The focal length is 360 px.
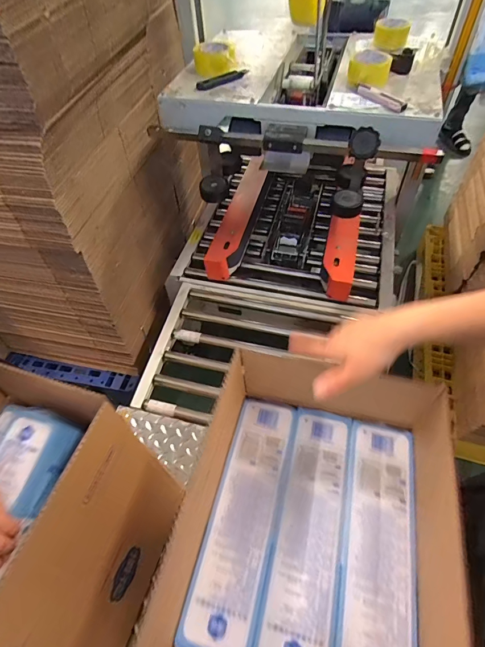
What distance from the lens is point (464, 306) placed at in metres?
0.373

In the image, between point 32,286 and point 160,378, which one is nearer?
point 160,378

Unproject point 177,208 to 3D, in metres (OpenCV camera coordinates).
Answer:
(-0.258, -0.458, 1.444)

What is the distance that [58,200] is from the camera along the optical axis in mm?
812

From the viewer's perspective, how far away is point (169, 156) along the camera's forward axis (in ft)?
4.277

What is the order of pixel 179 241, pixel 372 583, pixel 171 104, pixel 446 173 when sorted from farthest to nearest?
pixel 446 173 > pixel 179 241 > pixel 171 104 > pixel 372 583

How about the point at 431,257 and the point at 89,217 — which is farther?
the point at 431,257

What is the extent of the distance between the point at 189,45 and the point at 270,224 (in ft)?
1.932

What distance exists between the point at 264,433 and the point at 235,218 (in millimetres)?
820

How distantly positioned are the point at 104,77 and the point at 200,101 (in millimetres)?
242

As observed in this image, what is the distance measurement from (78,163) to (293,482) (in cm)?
83.6

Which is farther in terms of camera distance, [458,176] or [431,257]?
[458,176]

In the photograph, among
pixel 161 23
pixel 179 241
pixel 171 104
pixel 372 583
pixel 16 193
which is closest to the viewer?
pixel 372 583

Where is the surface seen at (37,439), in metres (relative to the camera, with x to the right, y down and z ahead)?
(-0.292, 0.166, 0.514)

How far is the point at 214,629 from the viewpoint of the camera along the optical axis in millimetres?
412

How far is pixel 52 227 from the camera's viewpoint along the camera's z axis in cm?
86.2

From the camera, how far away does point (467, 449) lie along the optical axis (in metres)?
1.180

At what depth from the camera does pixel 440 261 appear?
1632 millimetres

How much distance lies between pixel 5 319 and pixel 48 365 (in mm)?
235

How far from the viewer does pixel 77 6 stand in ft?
2.383

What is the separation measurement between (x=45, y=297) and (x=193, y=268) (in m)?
0.467

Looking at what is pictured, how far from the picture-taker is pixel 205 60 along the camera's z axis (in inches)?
37.64

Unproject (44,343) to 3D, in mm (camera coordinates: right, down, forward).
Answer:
(-746, 74, 1358)
